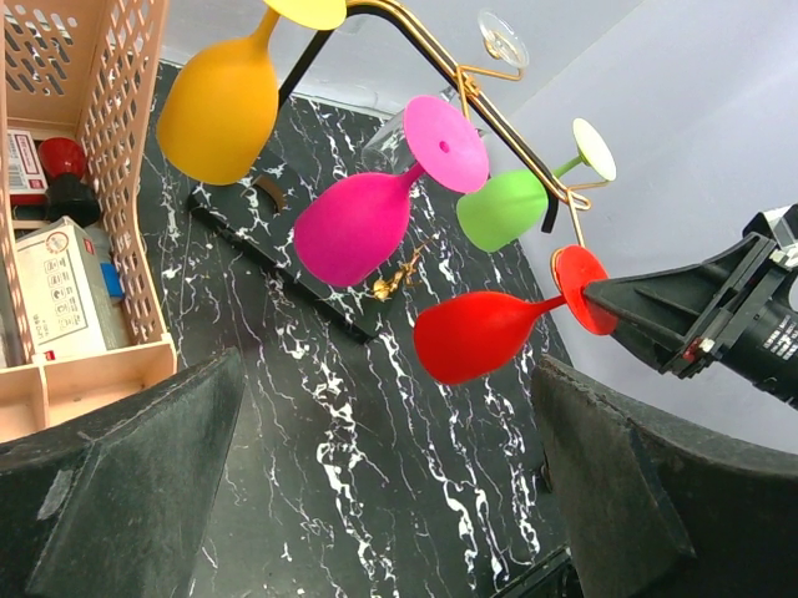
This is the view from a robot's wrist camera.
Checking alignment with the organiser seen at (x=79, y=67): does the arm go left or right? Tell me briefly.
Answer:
From what I can see, left.
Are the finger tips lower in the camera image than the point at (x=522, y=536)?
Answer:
No.
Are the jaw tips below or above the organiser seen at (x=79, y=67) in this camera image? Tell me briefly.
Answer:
In the camera image, the jaw tips are below the organiser seen at (x=79, y=67).
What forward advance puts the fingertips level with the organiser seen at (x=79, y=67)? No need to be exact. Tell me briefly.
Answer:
33 cm in the pointing direction.
